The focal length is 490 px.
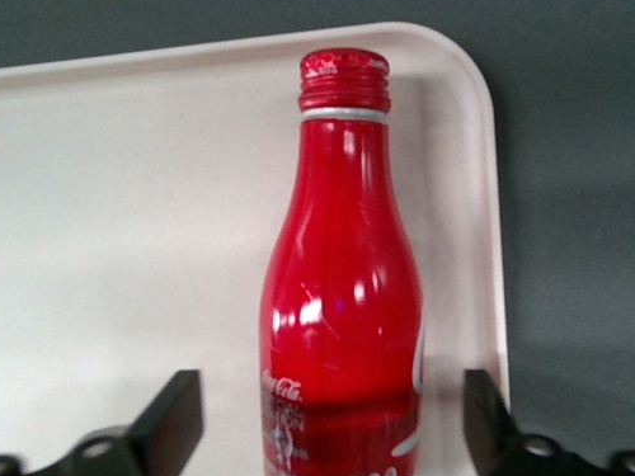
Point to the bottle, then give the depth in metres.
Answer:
(340, 267), 0.145 metres

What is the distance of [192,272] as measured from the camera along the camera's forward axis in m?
0.194

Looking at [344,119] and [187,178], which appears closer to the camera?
[344,119]

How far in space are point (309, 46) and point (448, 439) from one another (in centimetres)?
15.6

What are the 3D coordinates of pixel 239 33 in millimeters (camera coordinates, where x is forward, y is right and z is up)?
(186, -30, 78)

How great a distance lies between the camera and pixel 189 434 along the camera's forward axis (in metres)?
0.139

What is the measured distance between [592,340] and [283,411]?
0.112 m

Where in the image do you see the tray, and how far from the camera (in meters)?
[98, 226], 0.202 meters

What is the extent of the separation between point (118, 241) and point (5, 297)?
5.7cm

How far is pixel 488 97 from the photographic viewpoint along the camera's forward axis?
16.8cm

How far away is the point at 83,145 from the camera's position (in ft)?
0.664

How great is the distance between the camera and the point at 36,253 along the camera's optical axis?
20.9 centimetres

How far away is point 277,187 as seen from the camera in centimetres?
18.6

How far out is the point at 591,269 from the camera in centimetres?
16.8

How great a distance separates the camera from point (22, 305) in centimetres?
21.2

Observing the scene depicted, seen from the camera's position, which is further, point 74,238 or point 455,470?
point 74,238

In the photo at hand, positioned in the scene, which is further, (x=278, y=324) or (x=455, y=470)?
(x=455, y=470)

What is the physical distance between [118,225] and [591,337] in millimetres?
184

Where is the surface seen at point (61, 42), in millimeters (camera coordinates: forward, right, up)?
(201, -103, 79)
